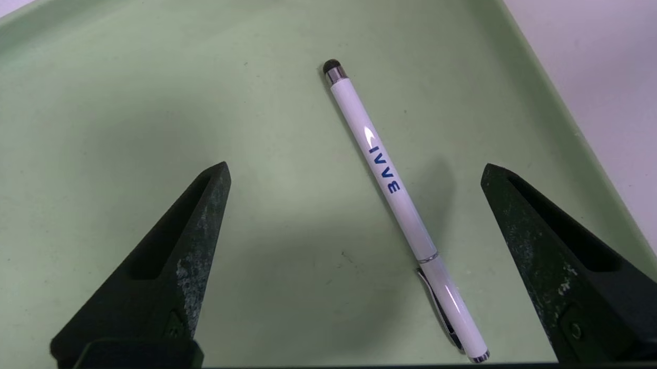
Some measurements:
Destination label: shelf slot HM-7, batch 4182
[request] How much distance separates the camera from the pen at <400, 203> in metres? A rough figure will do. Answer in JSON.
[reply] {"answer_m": 0.14}
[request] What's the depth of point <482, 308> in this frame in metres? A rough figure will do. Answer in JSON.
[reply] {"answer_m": 0.14}
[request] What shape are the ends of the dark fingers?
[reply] Tapered, narrowing to blunt tips
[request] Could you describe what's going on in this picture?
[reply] A white pen with a dark rounded tip and blue lettering lies diagonally on a pale green surface with a raised edge. Two dark, scuffed gripper fingers reach in from the left and right, one on each side of it.
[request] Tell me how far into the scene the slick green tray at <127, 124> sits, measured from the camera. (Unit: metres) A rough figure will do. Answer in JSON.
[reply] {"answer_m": 0.15}
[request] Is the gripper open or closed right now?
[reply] Open
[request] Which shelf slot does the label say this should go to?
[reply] HM-7
